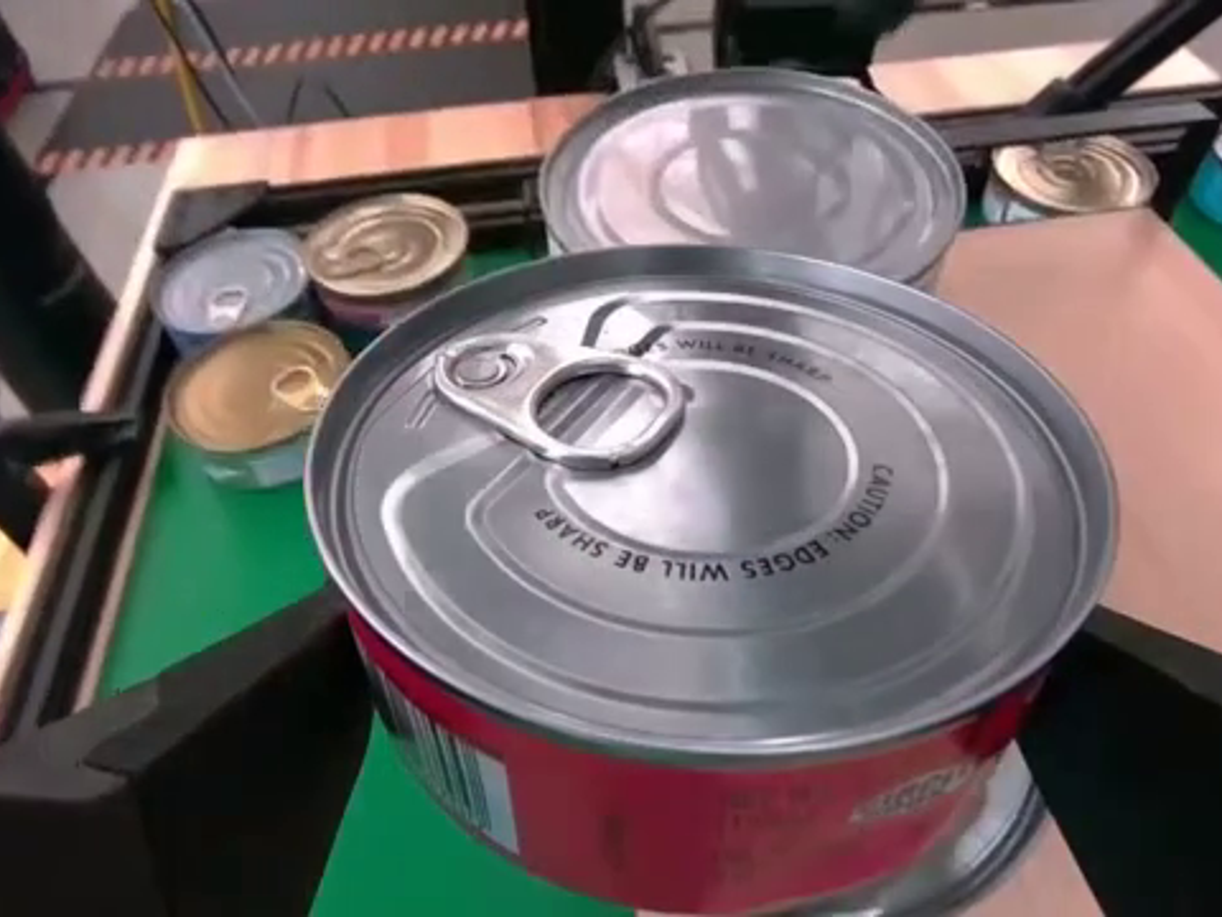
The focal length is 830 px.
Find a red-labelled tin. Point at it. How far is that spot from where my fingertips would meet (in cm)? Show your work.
Where the fingertips would meet: at (691, 611), depth ≈ 11.0 cm
Red-labelled tin: at (711, 551), depth ≈ 8.2 cm
Ahead = object depth − fingertip depth = 8.2 − 11.0 = -2.8 cm
Right of the fingertips ≈ -0.1 cm
Down from the fingertips ≈ -1.1 cm
Straight-line distance = √(ahead² + right² + down²) = √((-2.8)² + (-0.1)² + (-1.1)²) = 3.0 cm
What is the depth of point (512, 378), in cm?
9.8
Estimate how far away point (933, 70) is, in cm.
57.7
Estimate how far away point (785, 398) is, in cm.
9.7
